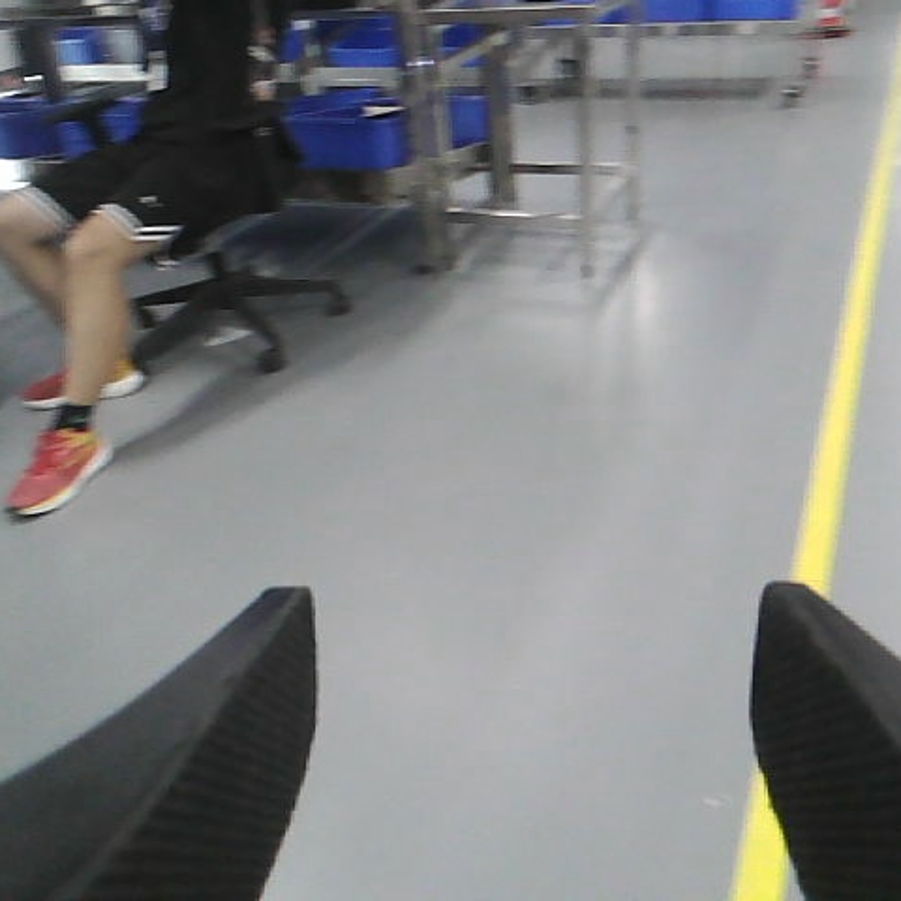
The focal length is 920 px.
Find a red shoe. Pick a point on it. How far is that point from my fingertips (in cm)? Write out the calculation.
Where the fingertips would meet: at (534, 650), depth ≈ 12.0 cm
Red shoe: at (70, 455), depth ≈ 185.1 cm
Forward = object depth - fingertip depth = 185.1 - 12.0 = 173.1 cm
Right of the fingertips ≈ -91.9 cm
Down from the fingertips ≈ 4.1 cm
Straight-line distance = sqrt(forward^2 + right^2 + down^2) = sqrt(173.1^2 + (-91.9)^2 + 4.1^2) = 196.0 cm
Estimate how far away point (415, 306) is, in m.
2.653
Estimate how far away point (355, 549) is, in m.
1.694
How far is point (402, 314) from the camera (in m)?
2.600
